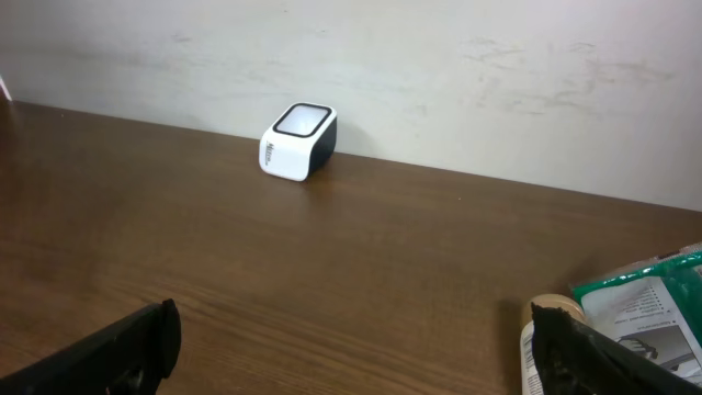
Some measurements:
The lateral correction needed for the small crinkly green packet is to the right.
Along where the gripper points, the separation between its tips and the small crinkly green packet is sixteen centimetres.
